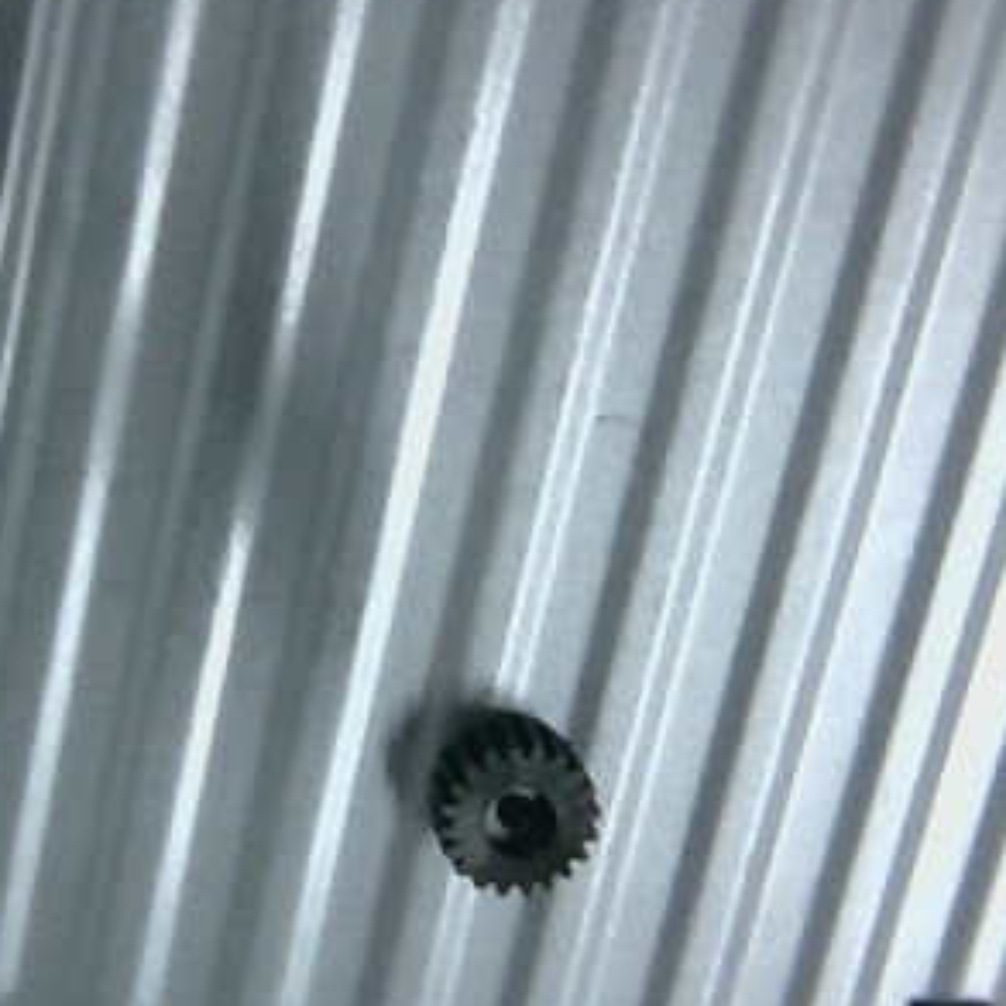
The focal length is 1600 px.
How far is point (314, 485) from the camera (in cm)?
21.0
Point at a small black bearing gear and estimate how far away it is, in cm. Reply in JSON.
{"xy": [513, 794], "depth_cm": 21.1}
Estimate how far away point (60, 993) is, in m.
0.22
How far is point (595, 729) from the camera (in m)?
0.22
